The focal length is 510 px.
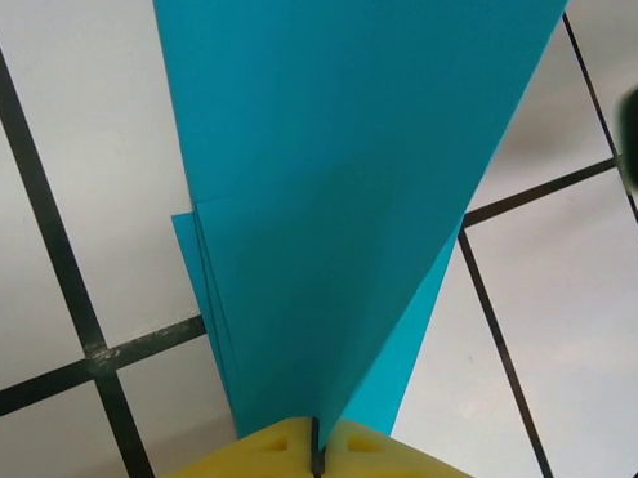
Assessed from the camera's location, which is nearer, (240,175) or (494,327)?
(240,175)

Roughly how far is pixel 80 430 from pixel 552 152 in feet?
0.547

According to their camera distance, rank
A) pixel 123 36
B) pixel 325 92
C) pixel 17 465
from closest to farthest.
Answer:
1. pixel 17 465
2. pixel 123 36
3. pixel 325 92

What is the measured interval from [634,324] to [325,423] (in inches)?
5.92

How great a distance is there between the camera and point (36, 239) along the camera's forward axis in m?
0.088

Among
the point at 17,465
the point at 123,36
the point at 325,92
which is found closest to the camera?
the point at 17,465

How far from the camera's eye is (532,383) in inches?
5.83

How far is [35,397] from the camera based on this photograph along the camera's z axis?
83 millimetres

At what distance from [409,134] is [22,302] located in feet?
0.291

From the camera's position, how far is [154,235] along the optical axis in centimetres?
9.9

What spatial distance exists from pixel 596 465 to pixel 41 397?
157mm

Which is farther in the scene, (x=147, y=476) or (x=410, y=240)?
(x=410, y=240)

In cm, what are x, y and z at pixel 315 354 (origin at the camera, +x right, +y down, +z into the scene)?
(-0.1, 2.5, 10.8)

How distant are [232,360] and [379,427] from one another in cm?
3.9

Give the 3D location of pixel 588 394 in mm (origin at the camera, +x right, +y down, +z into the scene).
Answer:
(86, 50, 161)

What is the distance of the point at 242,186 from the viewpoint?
0.114 metres

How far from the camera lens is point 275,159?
0.119 m

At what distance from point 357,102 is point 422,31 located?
0.084 ft

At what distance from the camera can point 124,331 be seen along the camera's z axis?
0.092 m

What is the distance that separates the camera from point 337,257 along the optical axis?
0.375 feet

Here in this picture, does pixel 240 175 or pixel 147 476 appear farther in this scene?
pixel 240 175

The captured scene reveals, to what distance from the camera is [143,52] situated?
107 millimetres

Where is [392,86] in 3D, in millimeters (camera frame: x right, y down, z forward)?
(18, -37, 126)
